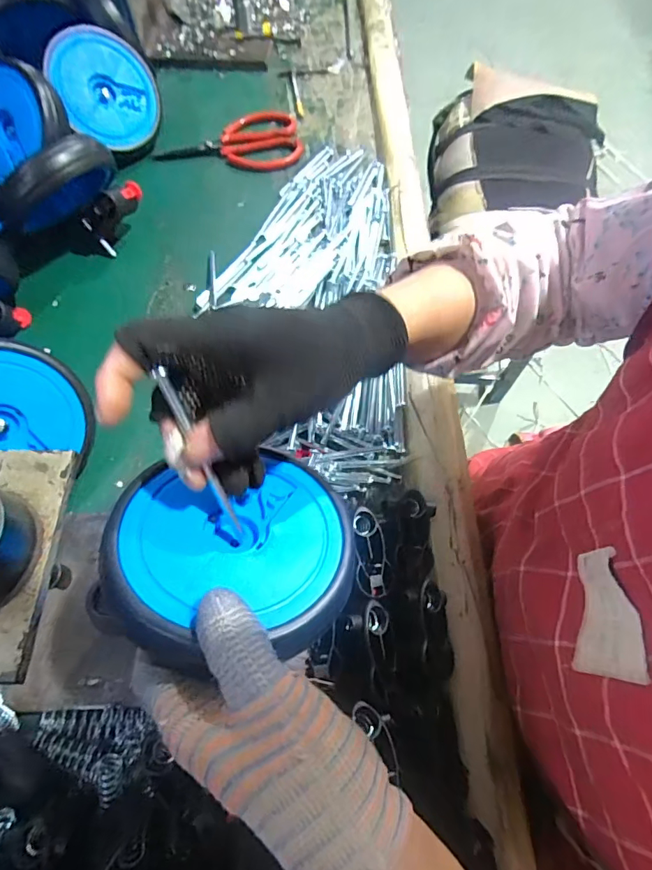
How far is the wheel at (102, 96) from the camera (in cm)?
57.1
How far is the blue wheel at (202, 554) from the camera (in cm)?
26.0
